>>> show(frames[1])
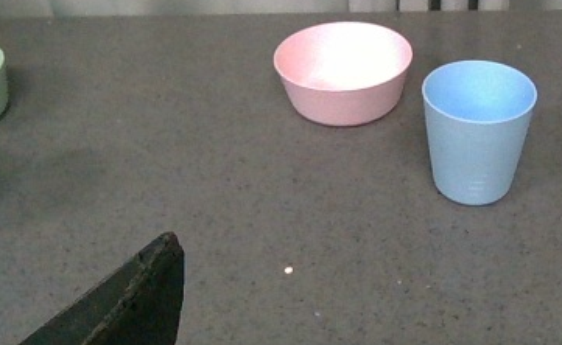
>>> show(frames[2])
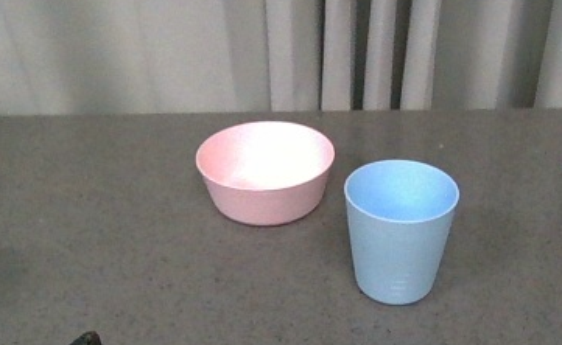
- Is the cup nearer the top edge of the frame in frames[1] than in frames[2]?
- Yes.
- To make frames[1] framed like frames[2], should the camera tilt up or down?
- Up.
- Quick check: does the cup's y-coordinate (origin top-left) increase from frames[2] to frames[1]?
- No.
